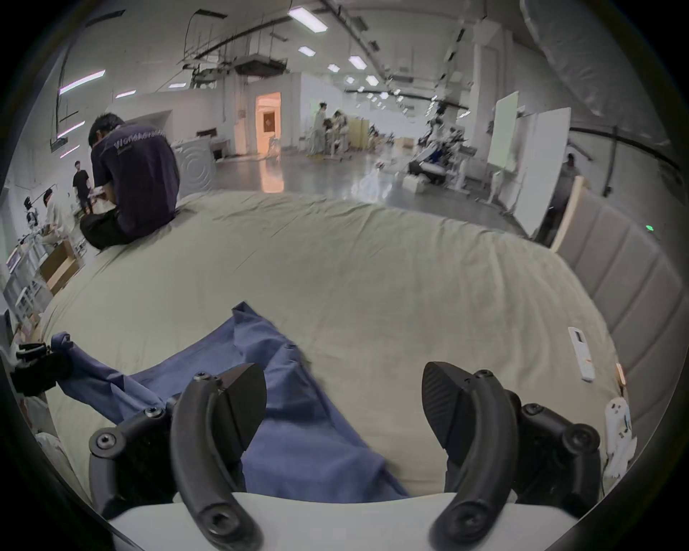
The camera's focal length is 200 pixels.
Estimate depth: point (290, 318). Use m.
Its depth is about 0.278 m.
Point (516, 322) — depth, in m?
Roughly 0.285 m.
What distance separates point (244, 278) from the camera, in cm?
Somewhere near 32.2 cm.
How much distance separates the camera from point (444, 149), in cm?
Close to 273.3 cm.
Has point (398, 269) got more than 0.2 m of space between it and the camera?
Yes.
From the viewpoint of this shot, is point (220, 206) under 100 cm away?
Yes.
